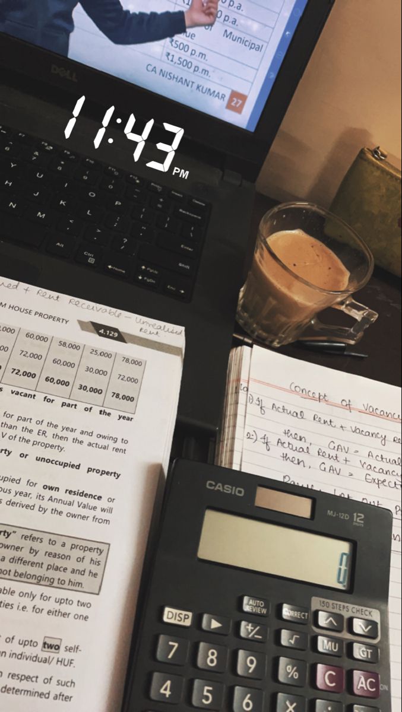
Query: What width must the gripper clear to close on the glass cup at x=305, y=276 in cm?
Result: Around 8.1 cm
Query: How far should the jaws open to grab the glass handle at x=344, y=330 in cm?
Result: Around 2.7 cm
